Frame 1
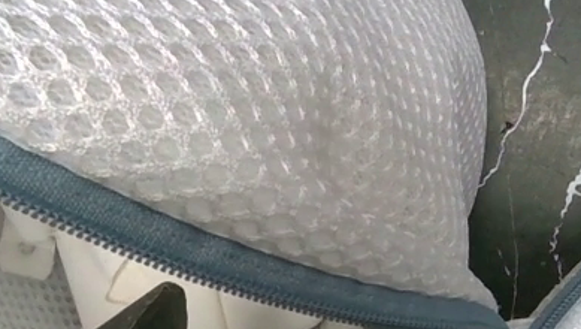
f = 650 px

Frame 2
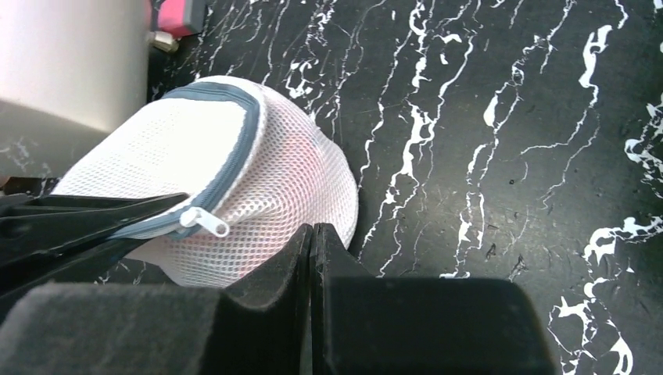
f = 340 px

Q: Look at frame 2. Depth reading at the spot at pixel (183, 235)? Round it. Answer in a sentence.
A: The depth of the spot at pixel (183, 235) is 18cm.
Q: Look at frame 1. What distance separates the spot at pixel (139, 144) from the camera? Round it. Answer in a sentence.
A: In camera coordinates, the spot at pixel (139, 144) has a depth of 8cm.
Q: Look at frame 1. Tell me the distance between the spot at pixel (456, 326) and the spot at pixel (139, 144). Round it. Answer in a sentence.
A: The distance of the spot at pixel (456, 326) from the spot at pixel (139, 144) is about 6cm.
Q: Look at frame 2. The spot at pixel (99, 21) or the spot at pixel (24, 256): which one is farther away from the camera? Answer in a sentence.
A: Between the spot at pixel (99, 21) and the spot at pixel (24, 256), the object deeper in the scene is the spot at pixel (99, 21).
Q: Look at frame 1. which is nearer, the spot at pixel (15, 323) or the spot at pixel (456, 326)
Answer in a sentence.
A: Of the two, the spot at pixel (15, 323) and the spot at pixel (456, 326), the one nearest the camera is the spot at pixel (456, 326).
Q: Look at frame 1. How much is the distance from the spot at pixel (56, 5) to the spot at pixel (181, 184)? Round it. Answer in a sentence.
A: distance from the spot at pixel (56, 5) to the spot at pixel (181, 184) is roughly 3cm
